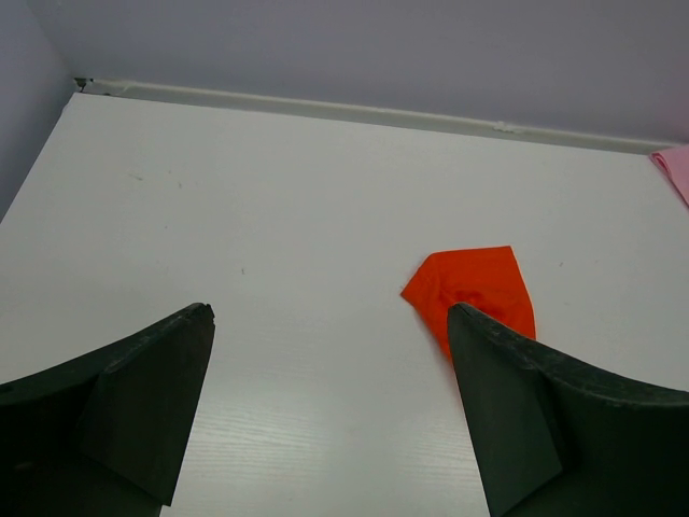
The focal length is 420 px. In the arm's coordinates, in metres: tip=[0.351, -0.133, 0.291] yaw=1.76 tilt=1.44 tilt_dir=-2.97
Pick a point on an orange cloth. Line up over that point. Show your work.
Orange cloth: at (481, 279)
Where the gripper would land: (317, 439)
Offset right in the image ≈ 0.175 m
Offset up in the image ≈ 0.164 m
Image right, in the arm's axes = (cos(yaw), sin(yaw)) = (cos(1.76), sin(1.76)) = (-0.188, 0.982)
Image up, in the arm's axes = (-sin(yaw), cos(yaw)) = (-0.982, -0.188)
Move = offset right * image right + offset up * image up = 0.175 * (-0.188, 0.982) + 0.164 * (-0.982, -0.188) = (-0.194, 0.141) m
New position = tip + move = (0.351, -0.133) + (-0.194, 0.141) = (0.157, 0.008) m
Length of the move = sqrt((-0.194)^2 + 0.141^2) = 0.240 m
Lined up already (within 0.02 m)? 0.240 >= 0.02, so no
